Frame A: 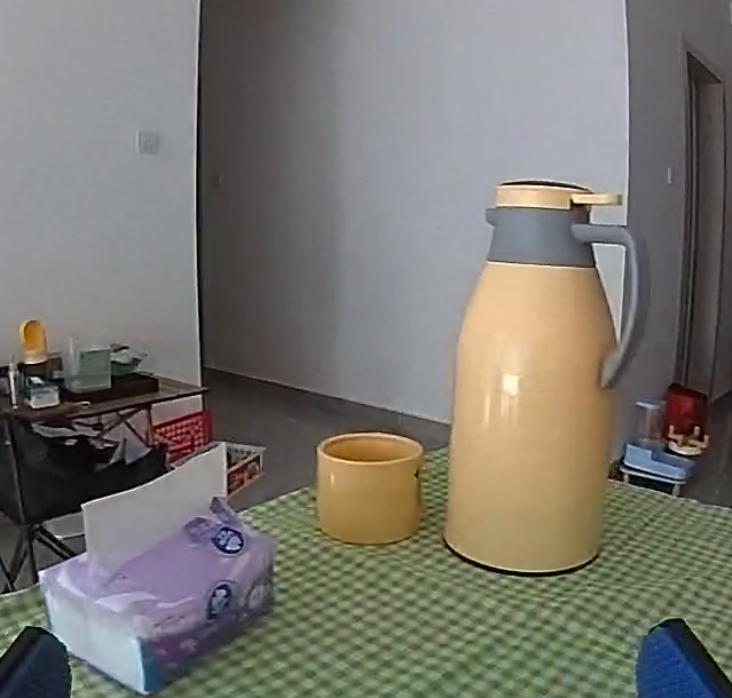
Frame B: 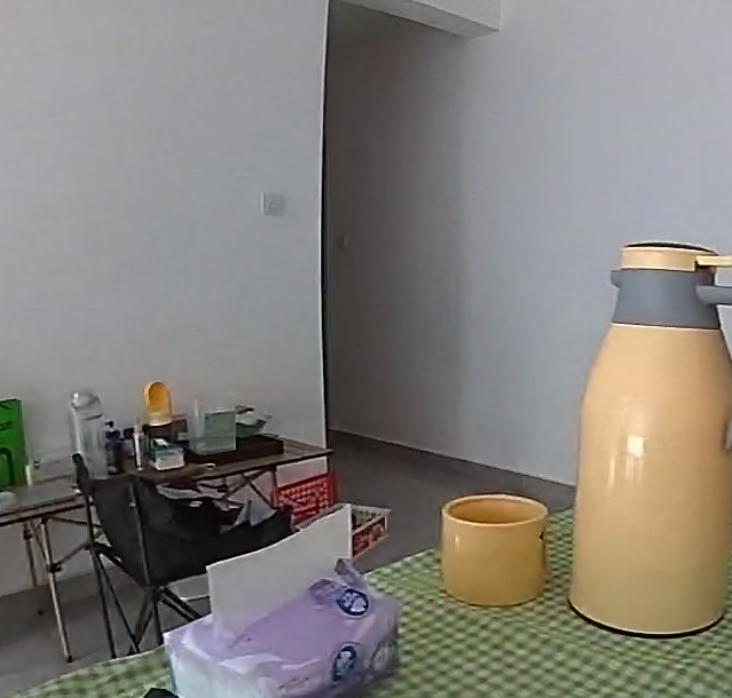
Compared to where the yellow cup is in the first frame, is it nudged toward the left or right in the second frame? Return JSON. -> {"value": "right"}
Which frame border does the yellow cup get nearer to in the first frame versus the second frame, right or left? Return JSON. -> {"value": "left"}
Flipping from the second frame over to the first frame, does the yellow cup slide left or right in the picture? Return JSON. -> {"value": "left"}
